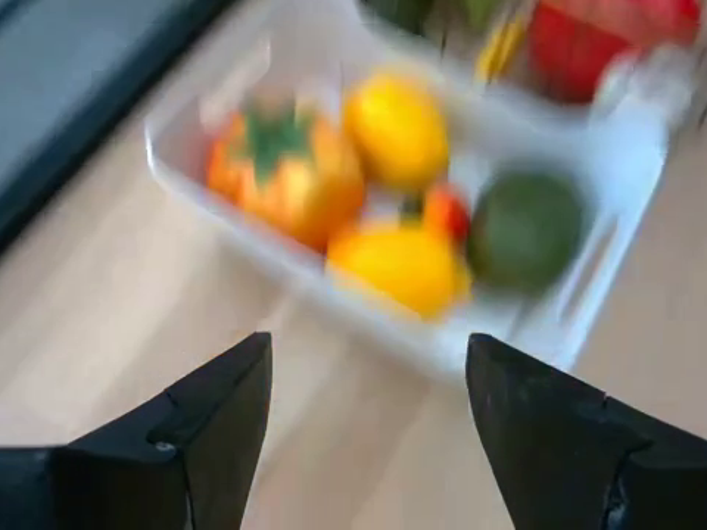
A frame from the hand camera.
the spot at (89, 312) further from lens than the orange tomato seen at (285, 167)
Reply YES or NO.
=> YES.
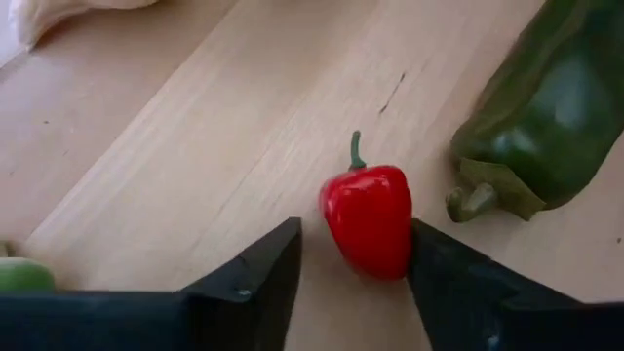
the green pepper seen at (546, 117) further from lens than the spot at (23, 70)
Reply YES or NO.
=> NO.
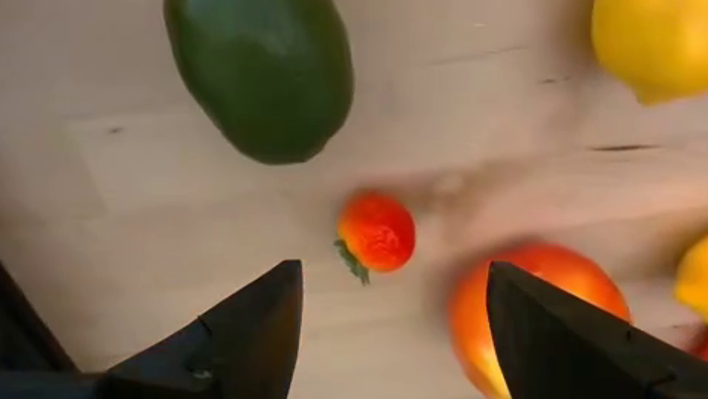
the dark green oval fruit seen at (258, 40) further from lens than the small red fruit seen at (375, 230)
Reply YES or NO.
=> NO.
